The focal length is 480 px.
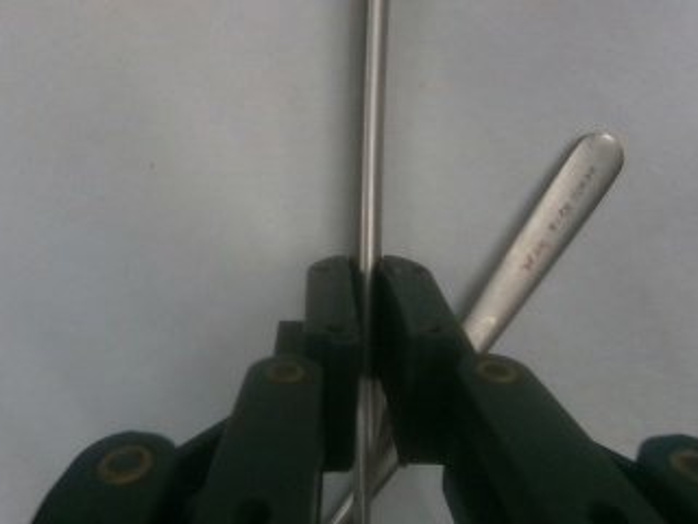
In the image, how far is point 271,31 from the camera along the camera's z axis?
0.111 meters

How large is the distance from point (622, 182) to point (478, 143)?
37 mm

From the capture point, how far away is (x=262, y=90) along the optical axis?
0.112 metres

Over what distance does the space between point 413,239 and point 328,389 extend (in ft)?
0.174

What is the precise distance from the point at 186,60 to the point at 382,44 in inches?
1.84

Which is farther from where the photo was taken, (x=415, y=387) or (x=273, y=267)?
(x=273, y=267)

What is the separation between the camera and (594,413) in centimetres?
12.2

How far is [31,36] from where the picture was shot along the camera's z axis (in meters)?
0.107

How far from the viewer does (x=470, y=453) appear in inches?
2.50

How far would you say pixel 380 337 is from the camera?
89 mm

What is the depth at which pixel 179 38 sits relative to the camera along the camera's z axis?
11.0 centimetres

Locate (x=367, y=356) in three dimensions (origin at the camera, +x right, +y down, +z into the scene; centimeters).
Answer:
(0.3, 1.9, 9.3)

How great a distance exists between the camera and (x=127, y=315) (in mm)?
111

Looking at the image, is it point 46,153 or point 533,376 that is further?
point 46,153

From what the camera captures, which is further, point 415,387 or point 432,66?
point 432,66

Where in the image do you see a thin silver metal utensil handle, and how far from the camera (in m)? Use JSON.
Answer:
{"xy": [369, 132], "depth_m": 0.113}

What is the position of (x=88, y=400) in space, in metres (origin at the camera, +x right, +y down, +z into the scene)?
(-0.064, 0.034, 0.112)

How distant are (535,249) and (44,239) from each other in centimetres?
11.8
